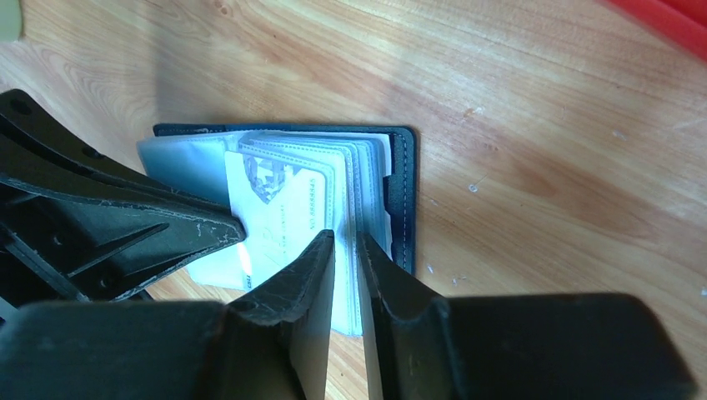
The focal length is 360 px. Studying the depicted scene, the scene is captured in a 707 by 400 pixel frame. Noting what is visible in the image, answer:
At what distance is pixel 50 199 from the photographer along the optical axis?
0.15 meters

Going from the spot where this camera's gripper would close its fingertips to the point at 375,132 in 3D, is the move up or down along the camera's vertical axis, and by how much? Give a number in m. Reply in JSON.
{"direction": "up", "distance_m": 0.044}

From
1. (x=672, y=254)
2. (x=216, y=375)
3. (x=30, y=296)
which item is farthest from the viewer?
(x=30, y=296)

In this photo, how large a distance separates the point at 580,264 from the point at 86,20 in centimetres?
33.2

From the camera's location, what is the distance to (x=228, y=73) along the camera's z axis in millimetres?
184

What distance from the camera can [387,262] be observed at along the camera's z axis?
0.10m

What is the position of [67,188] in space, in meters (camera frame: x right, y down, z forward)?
(-0.119, -0.004, 0.150)

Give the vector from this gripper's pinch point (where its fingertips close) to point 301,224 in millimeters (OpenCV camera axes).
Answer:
(-16, -6, 13)

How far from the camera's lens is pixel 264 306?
7.3cm

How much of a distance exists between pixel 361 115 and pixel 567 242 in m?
0.09

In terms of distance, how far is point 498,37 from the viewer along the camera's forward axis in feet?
0.36

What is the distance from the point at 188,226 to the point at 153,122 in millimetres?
108

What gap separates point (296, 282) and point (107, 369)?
61 millimetres

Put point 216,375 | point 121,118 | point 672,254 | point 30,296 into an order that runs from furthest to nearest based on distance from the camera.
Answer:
point 121,118 → point 30,296 → point 672,254 → point 216,375

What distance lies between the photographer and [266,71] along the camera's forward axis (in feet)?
0.55

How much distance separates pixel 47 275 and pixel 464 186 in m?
0.18

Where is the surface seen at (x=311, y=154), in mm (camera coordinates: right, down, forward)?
(-16, -18, 146)

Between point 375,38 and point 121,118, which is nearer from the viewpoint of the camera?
point 375,38

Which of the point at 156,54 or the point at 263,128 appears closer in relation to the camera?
the point at 263,128

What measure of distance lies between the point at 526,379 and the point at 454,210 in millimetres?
108

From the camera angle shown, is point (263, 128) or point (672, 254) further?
point (263, 128)

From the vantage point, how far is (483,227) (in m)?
0.13

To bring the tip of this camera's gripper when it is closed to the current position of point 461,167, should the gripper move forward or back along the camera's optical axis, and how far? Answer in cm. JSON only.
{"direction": "back", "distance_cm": 2.1}

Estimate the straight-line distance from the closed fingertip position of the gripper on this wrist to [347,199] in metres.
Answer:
0.02

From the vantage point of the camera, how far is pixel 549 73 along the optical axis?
10.4cm

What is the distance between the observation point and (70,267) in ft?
0.54

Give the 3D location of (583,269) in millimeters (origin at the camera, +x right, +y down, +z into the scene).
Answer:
(75, 23, 114)
